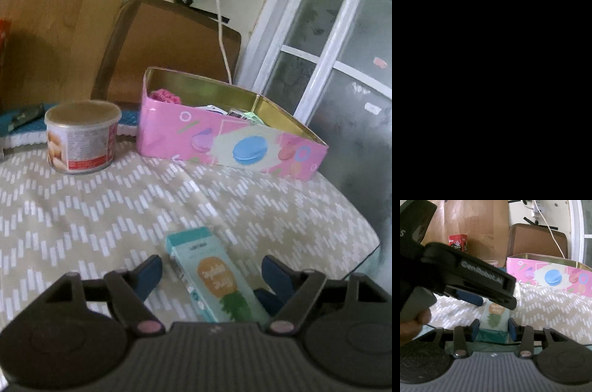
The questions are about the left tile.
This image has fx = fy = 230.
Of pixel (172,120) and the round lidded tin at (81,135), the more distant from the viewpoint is pixel (172,120).
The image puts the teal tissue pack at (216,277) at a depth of 5.9 in.
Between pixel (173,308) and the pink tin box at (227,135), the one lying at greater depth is the pink tin box at (227,135).
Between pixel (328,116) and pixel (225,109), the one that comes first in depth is pixel (328,116).
